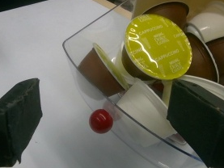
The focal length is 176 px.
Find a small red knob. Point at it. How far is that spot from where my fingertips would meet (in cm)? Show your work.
Where the fingertips would meet: at (101, 89), depth ≈ 11.2 cm
Small red knob: at (101, 120), depth ≈ 11.6 cm
Ahead = object depth - fingertip depth = 11.6 - 11.2 = 0.4 cm
Right of the fingertips ≈ 0.0 cm
Down from the fingertips ≈ 2.1 cm
Straight-line distance = sqrt(ahead^2 + right^2 + down^2) = sqrt(0.4^2 + 0.0^2 + 2.1^2) = 2.1 cm
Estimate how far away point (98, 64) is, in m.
0.132
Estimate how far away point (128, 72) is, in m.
0.129
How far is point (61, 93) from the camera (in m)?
0.280
